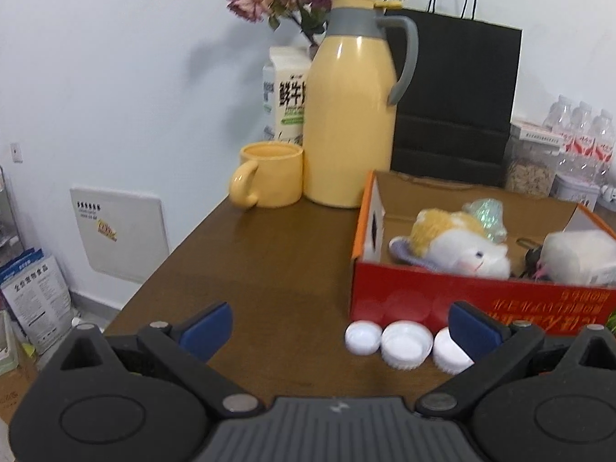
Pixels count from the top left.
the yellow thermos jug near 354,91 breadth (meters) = 0.132
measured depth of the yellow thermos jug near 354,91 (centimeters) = 43.6
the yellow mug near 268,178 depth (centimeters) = 47.2
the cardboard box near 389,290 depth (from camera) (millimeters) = 259
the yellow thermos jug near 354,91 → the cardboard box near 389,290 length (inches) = 11.4
